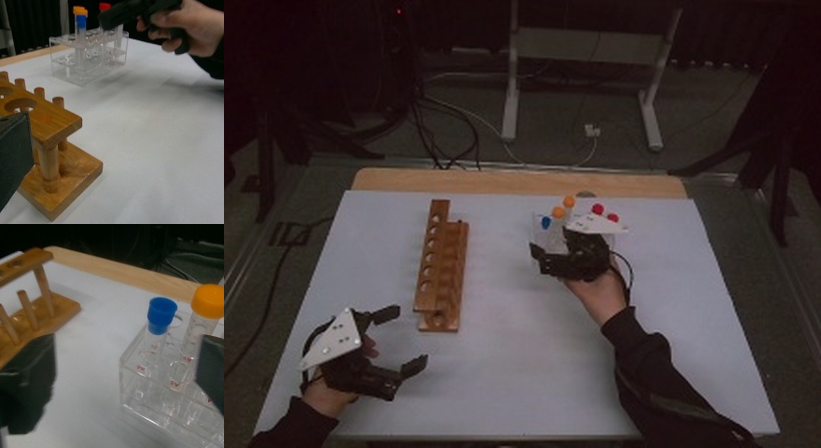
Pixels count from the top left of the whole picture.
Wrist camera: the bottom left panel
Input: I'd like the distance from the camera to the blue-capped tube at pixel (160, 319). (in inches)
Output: In camera coordinates, the blue-capped tube at pixel (160, 319) has a depth of 4.6 inches.
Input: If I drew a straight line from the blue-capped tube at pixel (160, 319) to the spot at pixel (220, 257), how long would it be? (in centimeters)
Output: The blue-capped tube at pixel (160, 319) and the spot at pixel (220, 257) sit about 193.1 centimeters from each other.
